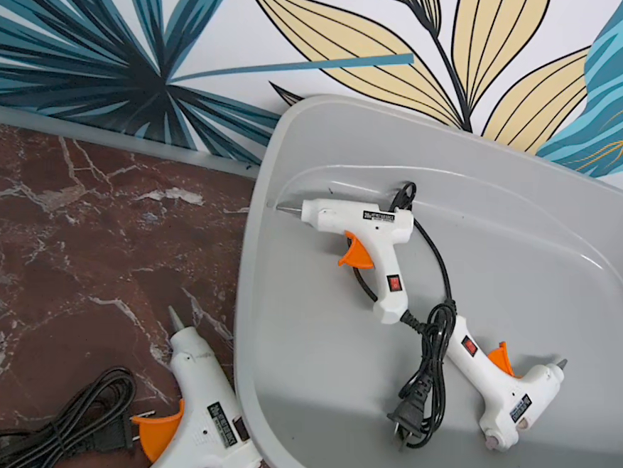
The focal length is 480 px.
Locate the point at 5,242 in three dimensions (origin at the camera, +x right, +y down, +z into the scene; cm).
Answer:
(-22.6, 0.6, 37.4)

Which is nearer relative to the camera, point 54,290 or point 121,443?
point 121,443

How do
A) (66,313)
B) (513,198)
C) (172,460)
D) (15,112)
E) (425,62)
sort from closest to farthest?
(172,460) < (66,313) < (425,62) < (15,112) < (513,198)

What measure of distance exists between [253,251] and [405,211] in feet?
0.579

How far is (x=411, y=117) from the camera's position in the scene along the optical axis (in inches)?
17.92

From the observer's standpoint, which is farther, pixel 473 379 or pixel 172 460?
pixel 473 379

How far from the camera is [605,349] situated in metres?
0.482

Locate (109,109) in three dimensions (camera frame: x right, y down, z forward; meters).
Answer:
(-0.186, -0.108, 0.465)

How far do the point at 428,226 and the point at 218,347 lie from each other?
0.250m

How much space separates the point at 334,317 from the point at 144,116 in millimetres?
254

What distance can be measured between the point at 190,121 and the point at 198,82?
0.144 feet

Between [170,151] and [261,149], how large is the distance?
89mm

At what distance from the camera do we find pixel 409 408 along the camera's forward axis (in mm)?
358

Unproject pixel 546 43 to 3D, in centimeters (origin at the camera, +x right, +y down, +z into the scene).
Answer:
(20.8, -15.7, 40.8)

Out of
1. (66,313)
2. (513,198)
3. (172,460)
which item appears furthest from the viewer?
(513,198)

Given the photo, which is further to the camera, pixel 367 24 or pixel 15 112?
pixel 15 112

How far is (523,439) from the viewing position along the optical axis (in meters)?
0.399

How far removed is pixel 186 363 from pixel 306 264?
0.137 m

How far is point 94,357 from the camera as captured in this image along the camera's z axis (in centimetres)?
34.7

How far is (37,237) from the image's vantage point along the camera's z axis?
1.257ft

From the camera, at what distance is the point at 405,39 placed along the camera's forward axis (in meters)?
0.408

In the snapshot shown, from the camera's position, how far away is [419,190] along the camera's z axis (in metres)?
0.504

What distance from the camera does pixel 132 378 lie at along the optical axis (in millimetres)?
320
